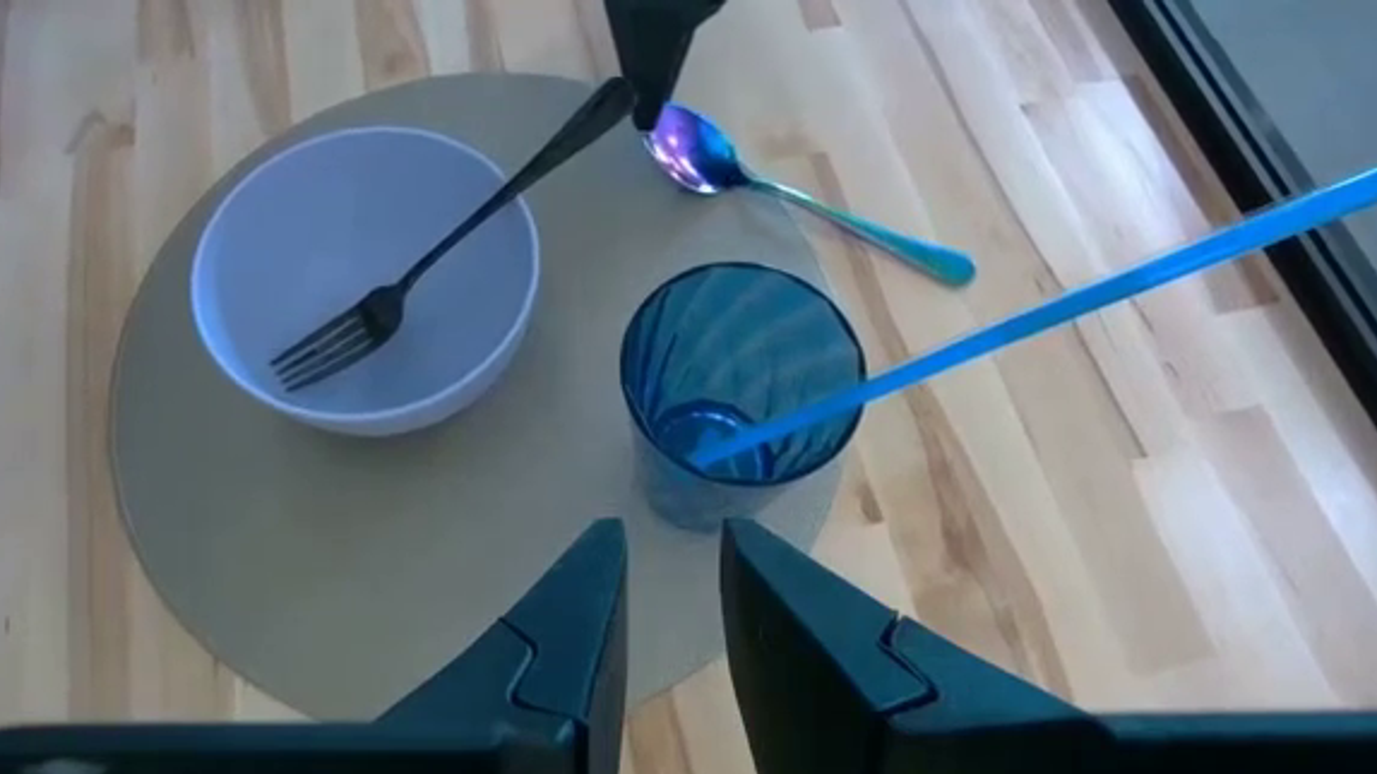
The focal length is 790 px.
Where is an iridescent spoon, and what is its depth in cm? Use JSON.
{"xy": [693, 152], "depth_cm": 44.3}
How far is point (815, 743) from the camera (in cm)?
7.6
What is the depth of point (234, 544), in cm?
36.4
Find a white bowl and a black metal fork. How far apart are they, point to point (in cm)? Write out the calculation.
White bowl: at (340, 212), depth: about 37.7 cm
Black metal fork: at (349, 337), depth: about 36.4 cm
Gap in the image plane: about 6.3 cm
Depth gap = 37.7 - 36.4 = 1.3 cm
Straight-line distance = sqrt(gap in the image plane^2 + depth gap^2) = sqrt(6.3^2 + 1.3^2) = 6.4 cm
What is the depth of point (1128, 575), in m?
0.370
